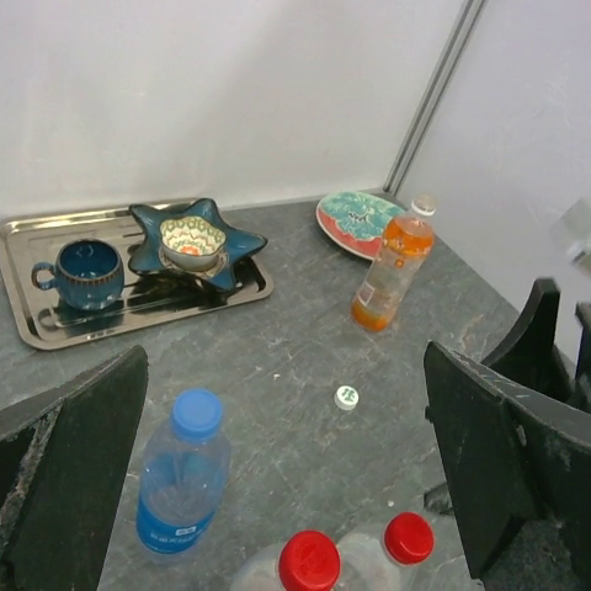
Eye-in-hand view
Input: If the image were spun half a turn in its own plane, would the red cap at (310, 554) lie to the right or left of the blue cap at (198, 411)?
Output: Left
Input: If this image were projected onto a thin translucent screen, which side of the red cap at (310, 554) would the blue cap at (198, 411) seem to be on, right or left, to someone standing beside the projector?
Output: Left
